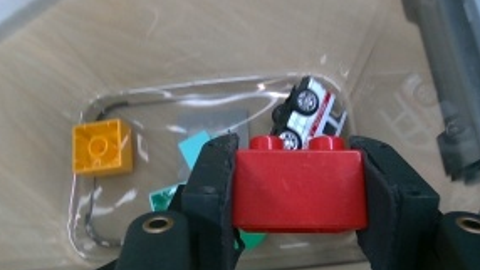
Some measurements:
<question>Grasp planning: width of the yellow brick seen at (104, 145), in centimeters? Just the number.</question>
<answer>3.7</answer>
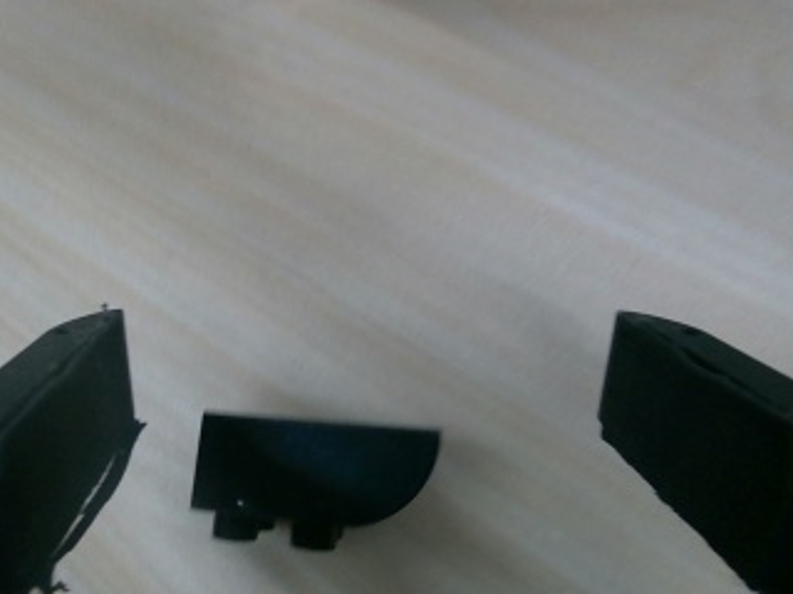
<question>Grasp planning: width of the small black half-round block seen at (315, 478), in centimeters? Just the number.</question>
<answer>2.6</answer>
